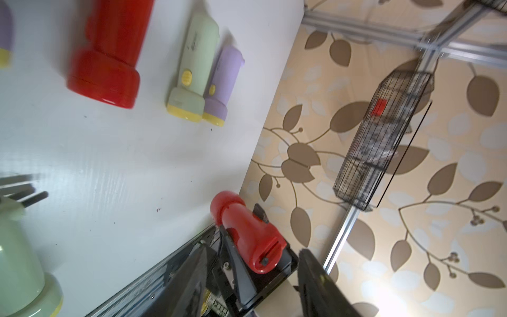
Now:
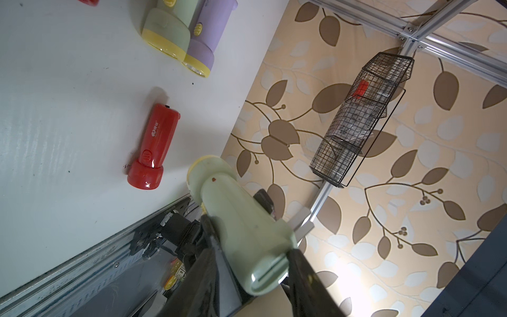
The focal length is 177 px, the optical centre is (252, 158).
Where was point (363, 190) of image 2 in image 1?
[397, 210]
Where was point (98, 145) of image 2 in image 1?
[136, 198]
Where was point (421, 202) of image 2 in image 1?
[473, 222]
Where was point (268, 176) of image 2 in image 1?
[291, 199]
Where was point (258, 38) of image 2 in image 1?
[269, 75]
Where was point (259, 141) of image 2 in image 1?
[280, 165]
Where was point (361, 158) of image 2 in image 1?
[390, 175]
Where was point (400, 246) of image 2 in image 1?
[452, 276]
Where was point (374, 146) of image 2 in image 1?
[403, 162]
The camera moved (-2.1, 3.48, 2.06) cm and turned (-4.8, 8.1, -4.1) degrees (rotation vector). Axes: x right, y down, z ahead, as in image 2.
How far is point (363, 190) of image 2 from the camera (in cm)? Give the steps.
Same point in image 1: (397, 210)
Lens distortion: small
Corrected for the turn = (397, 210) rotated by (4.8, -8.1, 4.1) degrees = (354, 198)
Shift in x = 354 − 363 = -9 px, too small to triangulate
Estimated depth ≈ 66.0 cm
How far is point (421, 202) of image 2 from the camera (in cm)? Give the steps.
Same point in image 1: (473, 222)
Lens distortion: small
Corrected for the turn = (473, 222) rotated by (4.8, -8.1, 4.1) degrees = (410, 210)
Shift in x = 410 − 421 = -11 px
Pixels from centre = 410 − 252 = 158 px
Depth = (focal length × move right − pixels from centre × move ahead) ÷ shift = (177 × (-2.1) − 158 × 2.06) ÷ (-11) = (-371.7 − 325.48) ÷ (-11) = -697.18 ÷ (-11) = 63.4 cm
